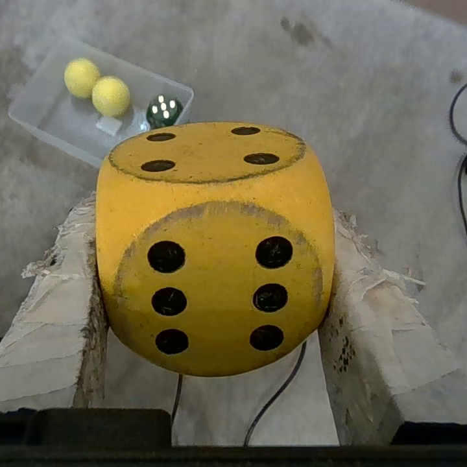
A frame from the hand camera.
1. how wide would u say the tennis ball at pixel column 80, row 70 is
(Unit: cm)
6.1 cm
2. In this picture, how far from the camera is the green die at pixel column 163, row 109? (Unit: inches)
27.9 in
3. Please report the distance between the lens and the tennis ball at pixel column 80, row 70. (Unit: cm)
72.9 cm
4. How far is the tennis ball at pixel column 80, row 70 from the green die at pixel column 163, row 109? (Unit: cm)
16.5 cm
